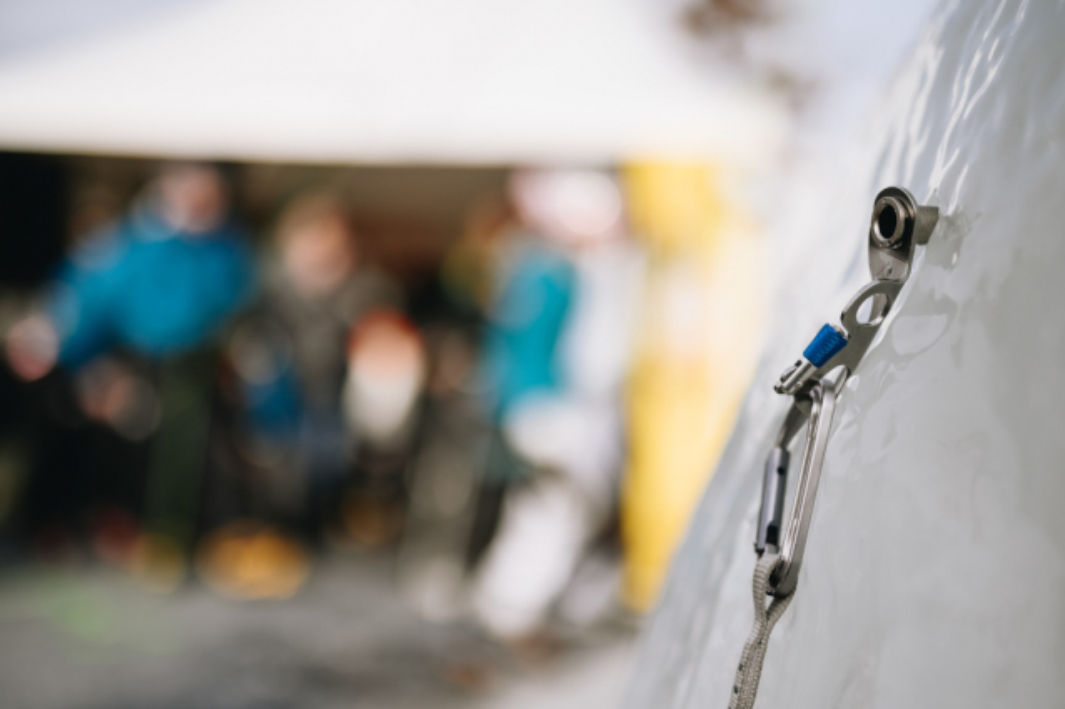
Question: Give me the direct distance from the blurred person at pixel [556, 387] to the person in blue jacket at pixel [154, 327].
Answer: From the blurred person at pixel [556, 387] to the person in blue jacket at pixel [154, 327] it is 1.64 metres.

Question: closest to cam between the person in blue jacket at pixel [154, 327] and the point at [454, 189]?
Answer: Comparing the person in blue jacket at pixel [154, 327] with the point at [454, 189], the nearer to the camera is the person in blue jacket at pixel [154, 327].

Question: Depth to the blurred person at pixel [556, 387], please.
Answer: The distance between the lens and the blurred person at pixel [556, 387] is 3.59 metres.

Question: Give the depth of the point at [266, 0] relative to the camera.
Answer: The point at [266, 0] lies at roughly 3.20 metres from the camera.

